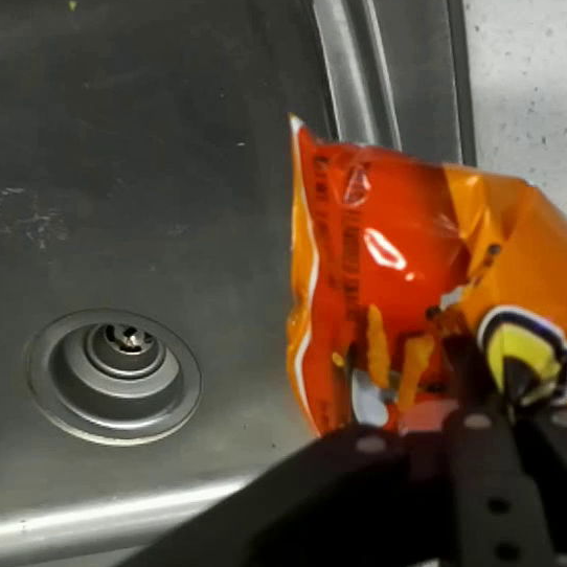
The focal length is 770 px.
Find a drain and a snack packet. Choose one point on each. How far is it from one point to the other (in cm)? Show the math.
Drain: at (111, 366), depth ~ 54.4 cm
Snack packet: at (437, 251), depth ~ 15.2 cm
Difference across the image ~ 18.6 cm
Depth difference = 54.4 - 15.2 = 39.2 cm
Distance = sqrt(difference across the image**2 + depth difference**2) = sqrt(18.6**2 + 39.2**2) = 43.4 cm
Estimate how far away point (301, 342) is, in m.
0.166
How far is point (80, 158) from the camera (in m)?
0.419
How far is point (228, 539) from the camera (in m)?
0.098
